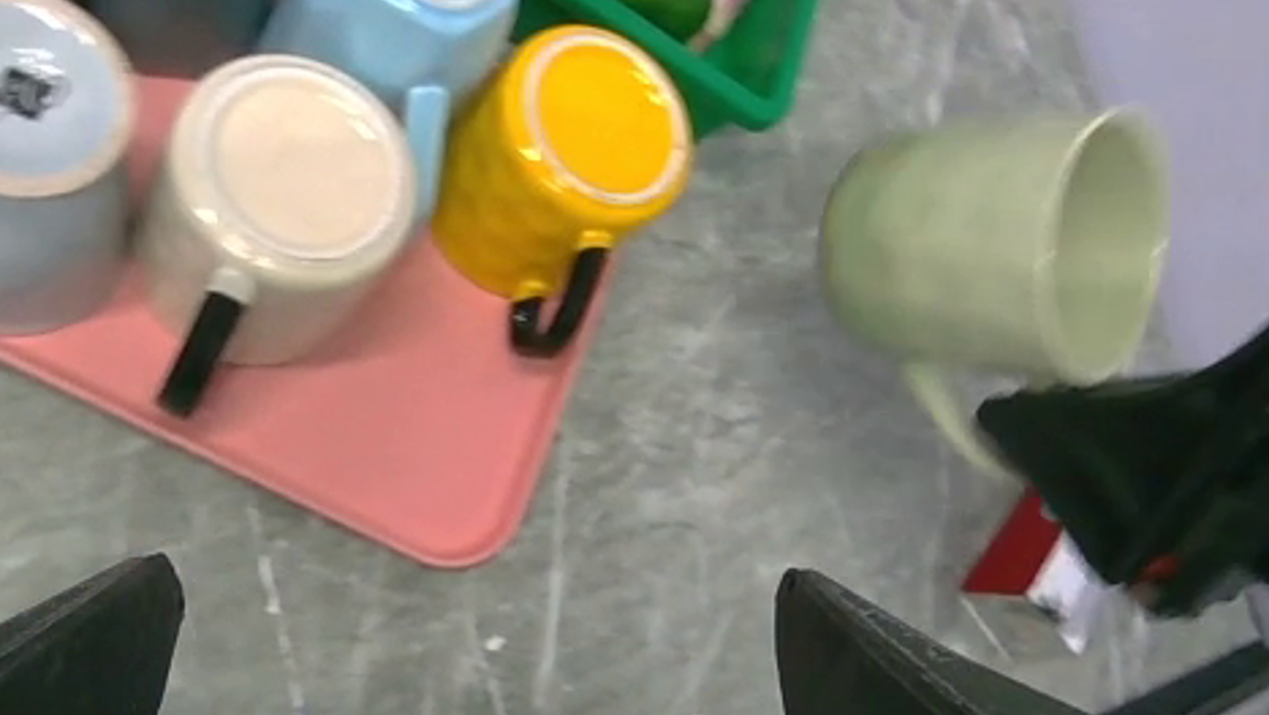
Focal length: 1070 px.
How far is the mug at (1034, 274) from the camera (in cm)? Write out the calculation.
True span ≈ 10.4 cm
Edge pixels: (918, 132), (1116, 374)
Span in pixels = √((1116 − 918)² + (374 − 132)²) = 313 px
Depth = focal length × true span / span in pixels = 1070 × 10.4 / 313 = 35.6 cm
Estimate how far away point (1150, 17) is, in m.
0.699
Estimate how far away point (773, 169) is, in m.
0.555
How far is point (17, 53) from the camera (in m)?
0.307
